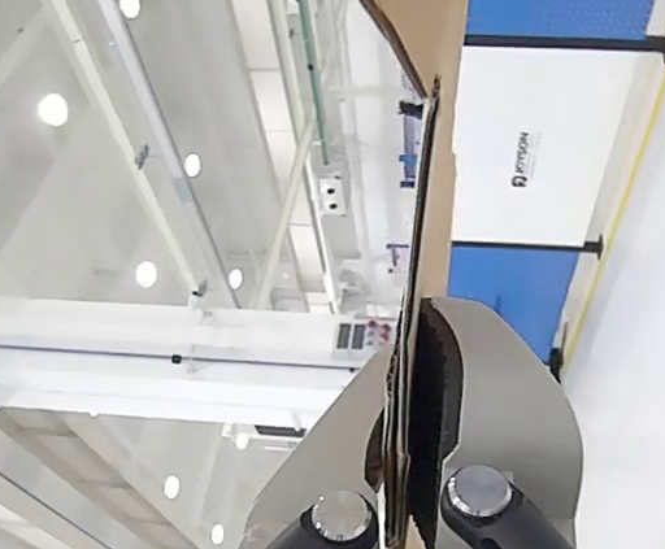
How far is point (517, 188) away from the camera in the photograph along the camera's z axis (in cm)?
365.3

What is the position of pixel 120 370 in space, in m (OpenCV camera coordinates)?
(-1.175, 0.547, 3.592)

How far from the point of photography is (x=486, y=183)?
366.8 centimetres

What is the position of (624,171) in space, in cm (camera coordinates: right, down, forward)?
(163.2, -59.0, 342.9)

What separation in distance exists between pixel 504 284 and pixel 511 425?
160.18 inches

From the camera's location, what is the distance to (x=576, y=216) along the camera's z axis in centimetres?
370.1

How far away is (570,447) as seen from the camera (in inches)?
3.77

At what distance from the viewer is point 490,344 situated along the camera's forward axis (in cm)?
11.2

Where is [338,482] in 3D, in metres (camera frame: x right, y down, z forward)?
(0.000, 0.033, 0.097)

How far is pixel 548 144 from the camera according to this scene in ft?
11.27

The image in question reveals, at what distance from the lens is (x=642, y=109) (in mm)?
3163

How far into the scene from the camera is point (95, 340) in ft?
11.85

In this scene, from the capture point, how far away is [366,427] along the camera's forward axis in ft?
0.35
